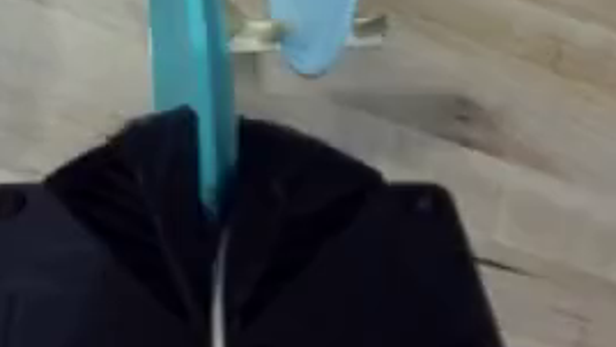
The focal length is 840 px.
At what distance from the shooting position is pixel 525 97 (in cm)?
49.5

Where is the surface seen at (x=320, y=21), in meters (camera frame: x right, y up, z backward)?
(0.006, 0.069, -0.383)

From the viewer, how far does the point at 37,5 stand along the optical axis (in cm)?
43.0

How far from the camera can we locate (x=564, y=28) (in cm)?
49.8

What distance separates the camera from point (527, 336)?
50.1 cm

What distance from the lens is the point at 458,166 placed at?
1.600ft

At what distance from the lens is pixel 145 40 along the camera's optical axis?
1.454ft

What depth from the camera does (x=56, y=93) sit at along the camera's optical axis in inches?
17.10

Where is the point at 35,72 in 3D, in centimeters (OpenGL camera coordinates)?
(-14.5, 5.3, -43.1)

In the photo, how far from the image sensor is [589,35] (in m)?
0.502

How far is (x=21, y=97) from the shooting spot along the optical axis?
16.95 inches

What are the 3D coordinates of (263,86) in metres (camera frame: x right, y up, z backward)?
(-0.025, 0.048, -0.459)
